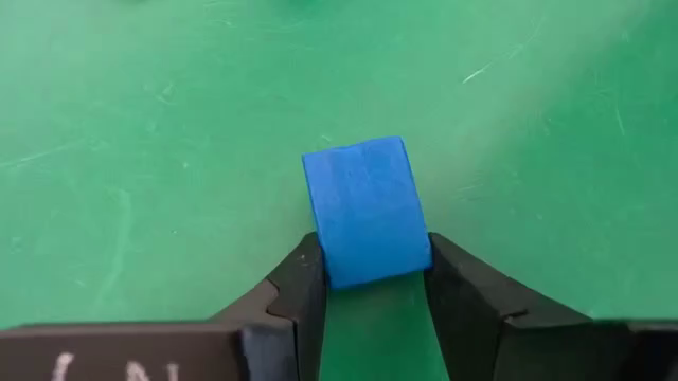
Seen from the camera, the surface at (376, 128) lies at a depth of 12.3 cm.
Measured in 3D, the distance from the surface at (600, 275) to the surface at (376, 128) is 9.0 cm.
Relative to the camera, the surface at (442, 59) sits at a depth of 13.3 cm.
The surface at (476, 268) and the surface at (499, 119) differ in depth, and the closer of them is the surface at (476, 268).
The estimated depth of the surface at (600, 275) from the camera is 11.3 cm.
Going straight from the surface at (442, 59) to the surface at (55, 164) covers 14.2 cm.
